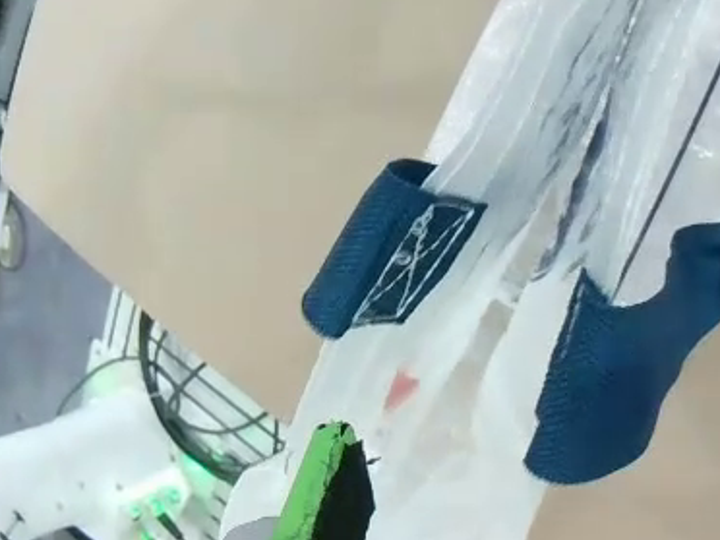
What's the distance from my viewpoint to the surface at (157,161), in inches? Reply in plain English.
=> The range from the camera to the surface at (157,161) is 21.2 inches.
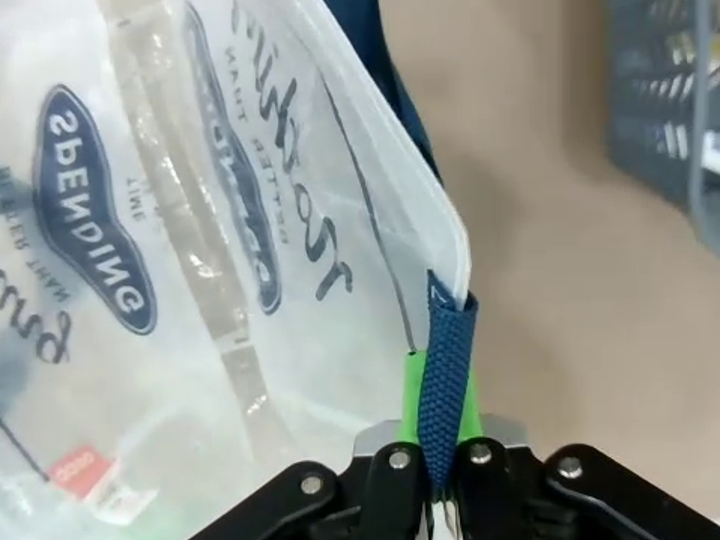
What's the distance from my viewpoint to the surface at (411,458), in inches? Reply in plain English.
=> The range from the camera to the surface at (411,458) is 4.0 inches.
